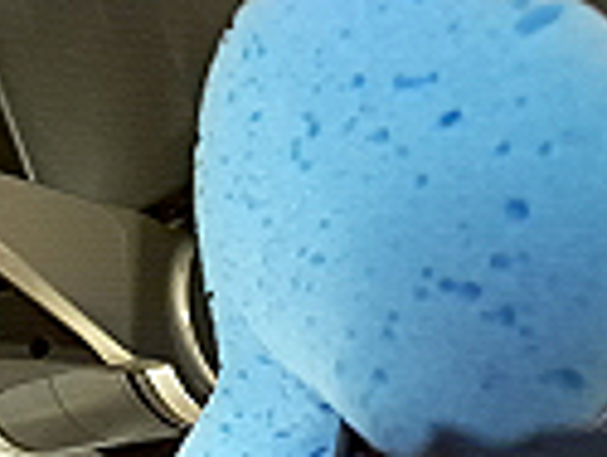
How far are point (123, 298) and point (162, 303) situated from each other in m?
0.019

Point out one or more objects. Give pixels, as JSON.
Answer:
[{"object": "blue sponge", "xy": [454, 221]}]

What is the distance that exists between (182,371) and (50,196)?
4.00 inches

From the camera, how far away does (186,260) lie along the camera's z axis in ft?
0.740

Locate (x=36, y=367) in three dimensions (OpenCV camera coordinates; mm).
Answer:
(-116, 60, 186)

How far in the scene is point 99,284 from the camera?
0.633 ft

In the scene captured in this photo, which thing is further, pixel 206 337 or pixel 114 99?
pixel 114 99

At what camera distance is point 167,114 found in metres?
0.309

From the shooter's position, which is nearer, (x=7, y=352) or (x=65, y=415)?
(x=7, y=352)

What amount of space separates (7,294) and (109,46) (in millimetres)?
210

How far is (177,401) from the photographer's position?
213 mm

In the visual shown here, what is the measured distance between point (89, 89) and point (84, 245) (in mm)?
186

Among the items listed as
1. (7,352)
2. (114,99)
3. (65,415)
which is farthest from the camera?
(114,99)

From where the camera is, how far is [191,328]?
0.213m

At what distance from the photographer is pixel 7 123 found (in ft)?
1.169

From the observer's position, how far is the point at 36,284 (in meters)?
0.177

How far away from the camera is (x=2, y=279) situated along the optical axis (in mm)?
179

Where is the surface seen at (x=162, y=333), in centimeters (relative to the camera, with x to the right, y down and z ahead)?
(-6.8, 5.1, 20.7)
